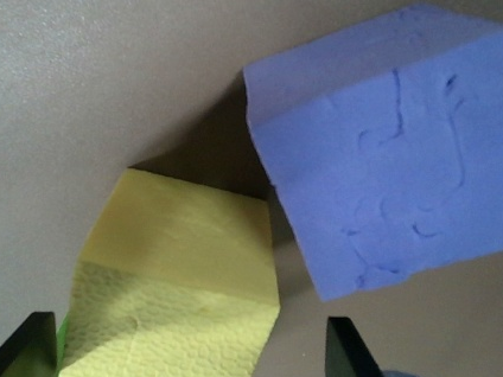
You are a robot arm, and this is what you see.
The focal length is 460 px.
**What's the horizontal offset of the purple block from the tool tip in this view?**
1.9 inches right

